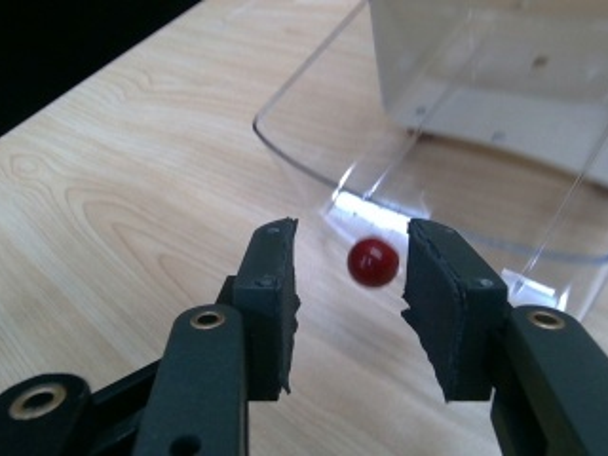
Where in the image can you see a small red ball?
[373,261]

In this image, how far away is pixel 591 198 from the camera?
176 mm

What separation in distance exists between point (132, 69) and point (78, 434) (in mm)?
411

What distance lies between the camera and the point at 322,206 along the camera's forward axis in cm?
21.7

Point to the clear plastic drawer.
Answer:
(449, 181)

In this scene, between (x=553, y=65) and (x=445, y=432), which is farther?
(x=553, y=65)

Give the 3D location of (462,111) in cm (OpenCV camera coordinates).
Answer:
(9.1, -6.7, 23.4)

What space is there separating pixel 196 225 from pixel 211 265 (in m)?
0.033

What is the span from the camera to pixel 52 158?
0.328m

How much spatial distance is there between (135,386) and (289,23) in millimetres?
371

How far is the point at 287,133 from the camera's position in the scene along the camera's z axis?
265mm

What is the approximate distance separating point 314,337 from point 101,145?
0.798ft

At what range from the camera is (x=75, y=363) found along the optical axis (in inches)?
7.75

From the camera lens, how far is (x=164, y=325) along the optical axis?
19.6 cm

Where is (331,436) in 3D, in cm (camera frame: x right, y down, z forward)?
(1.0, 7.4, 14.6)

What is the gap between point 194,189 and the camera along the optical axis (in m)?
0.255

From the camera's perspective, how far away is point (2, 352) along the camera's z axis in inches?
8.44

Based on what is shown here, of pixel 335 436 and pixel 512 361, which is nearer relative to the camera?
pixel 512 361

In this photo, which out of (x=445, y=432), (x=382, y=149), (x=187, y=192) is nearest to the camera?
(x=445, y=432)
